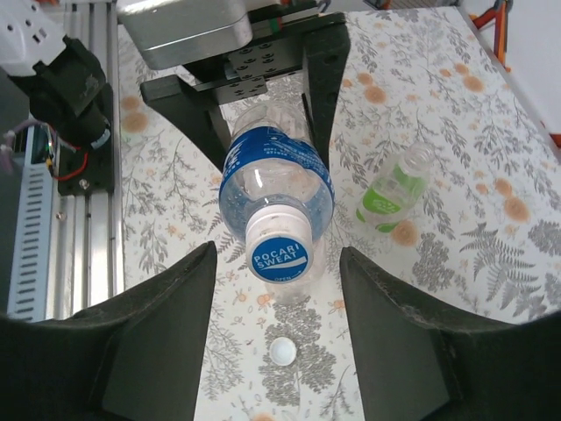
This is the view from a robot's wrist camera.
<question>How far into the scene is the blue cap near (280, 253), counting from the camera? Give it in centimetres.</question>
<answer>Approximately 14.7 cm</answer>
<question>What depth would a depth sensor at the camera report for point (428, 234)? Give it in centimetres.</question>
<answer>Approximately 49.5 cm</answer>
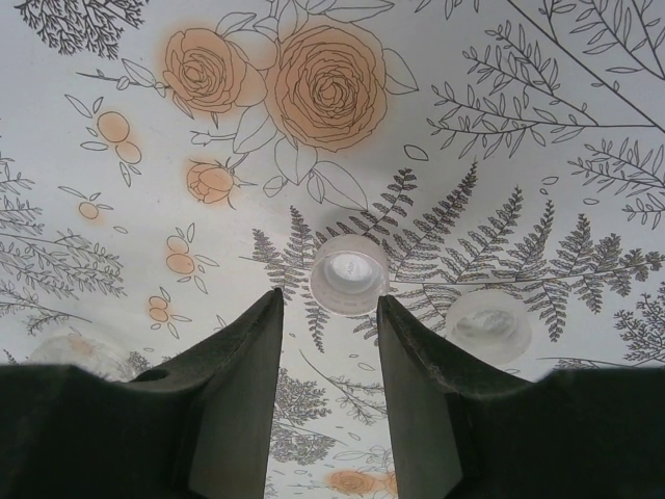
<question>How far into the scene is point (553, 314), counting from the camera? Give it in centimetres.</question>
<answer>Approximately 16.8 cm</answer>
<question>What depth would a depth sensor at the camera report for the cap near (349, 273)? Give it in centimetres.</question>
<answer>Approximately 15.9 cm</answer>
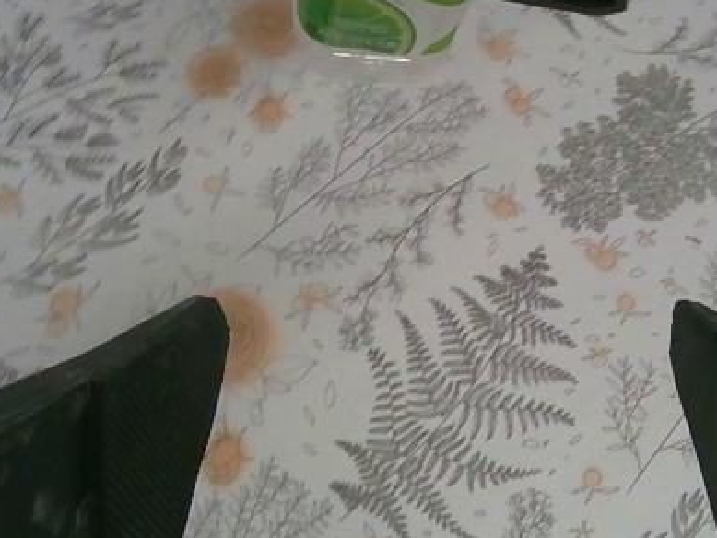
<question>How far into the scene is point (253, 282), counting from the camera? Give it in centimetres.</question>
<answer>Approximately 36.5 cm</answer>
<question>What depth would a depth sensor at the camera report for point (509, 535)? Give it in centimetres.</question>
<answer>Approximately 33.7 cm</answer>
